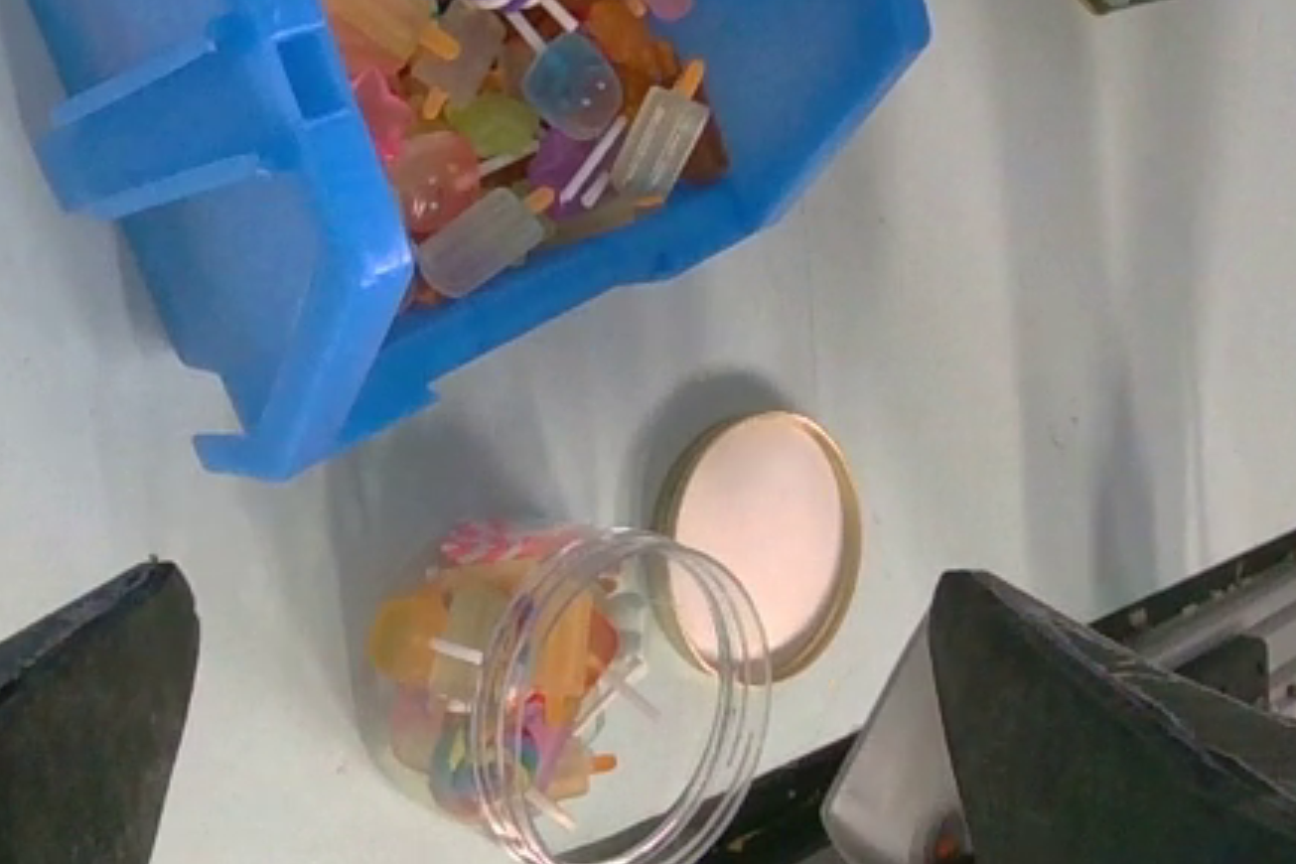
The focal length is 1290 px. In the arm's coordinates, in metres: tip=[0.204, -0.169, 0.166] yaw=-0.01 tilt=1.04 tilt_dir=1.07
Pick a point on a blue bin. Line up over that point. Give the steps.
Blue bin: at (210, 150)
Spot straight below the gripper: (90, 512)
Error right in the picture ~ -0.009 m (measured in the arm's xy plane; from this camera angle, the point appears right of the landing spot)
Error up in the picture ~ 0.063 m
Picture right, in the arm's axes = (cos(yaw), sin(yaw)) = (cos(-0.01), sin(-0.01)) = (1.000, -0.010)
Picture up, in the arm's axes = (-sin(yaw), cos(yaw)) = (0.010, 1.000)
Move = error right * picture right + error up * picture up = -0.009 * (1.000, -0.010) + 0.063 * (0.010, 1.000) = (-0.008, 0.063) m
Goal = tip + move = (0.204, -0.169) + (-0.008, 0.063) = (0.196, -0.106) m
Distance to move = sqrt((-0.008)**2 + 0.063**2) = 0.064 m
Lined up already (within 0.02 m)? 0.064 >= 0.02, so no
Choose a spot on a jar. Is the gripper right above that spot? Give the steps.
Jar: at (561, 710)
Spot straight below the gripper: (90, 512)
Error right in the picture ~ 0.101 m
Error up in the picture ~ -0.051 m
Picture right, in the arm's axes = (cos(yaw), sin(yaw)) = (cos(-0.01), sin(-0.01)) = (1.000, -0.010)
Picture up, in the arm's axes = (-sin(yaw), cos(yaw)) = (0.010, 1.000)
Move = error right * picture right + error up * picture up = 0.101 * (1.000, -0.010) + (-0.051) * (0.010, 1.000) = (0.100, -0.052) m
Goal = tip + move = (0.204, -0.169) + (0.100, -0.052) = (0.304, -0.221) m
Distance to move = sqrt(0.100**2 + (-0.052)**2) = 0.113 m
Lined up (within 0.02 m)? 0.113 >= 0.02, so no
